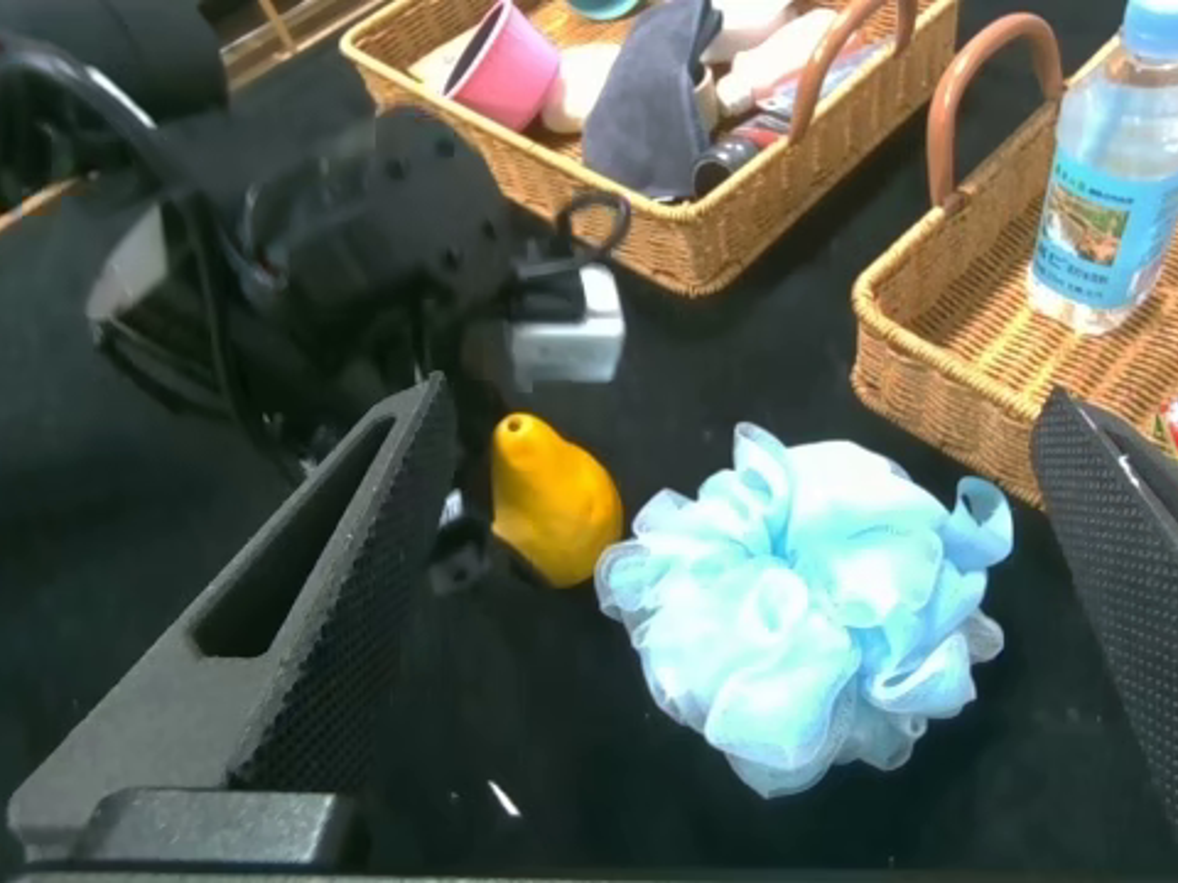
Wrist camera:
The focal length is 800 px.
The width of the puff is 124 mm.
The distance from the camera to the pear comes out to 367 mm.
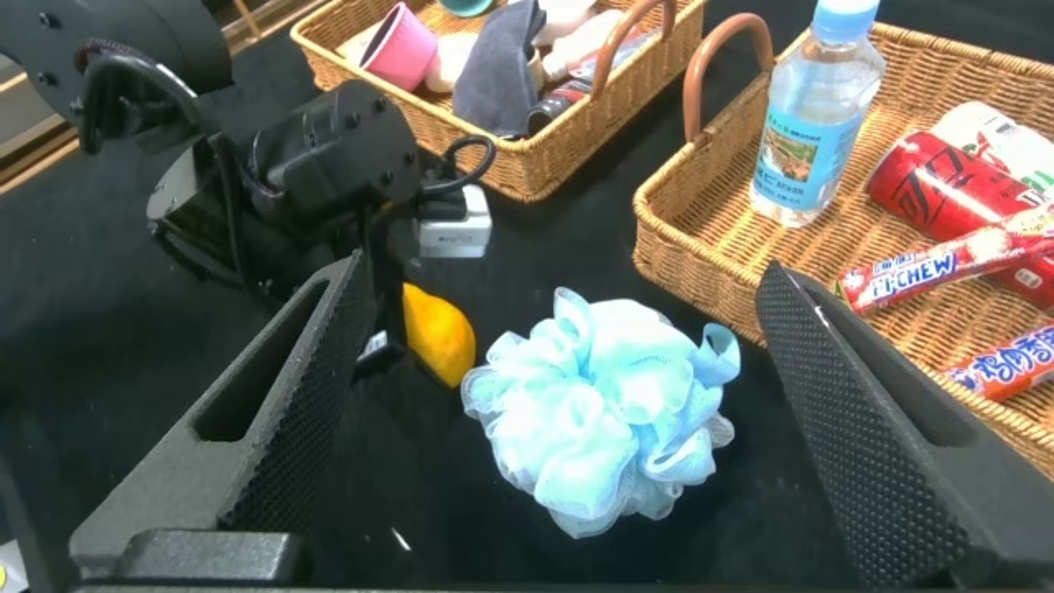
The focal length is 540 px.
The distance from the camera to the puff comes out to 280 mm.
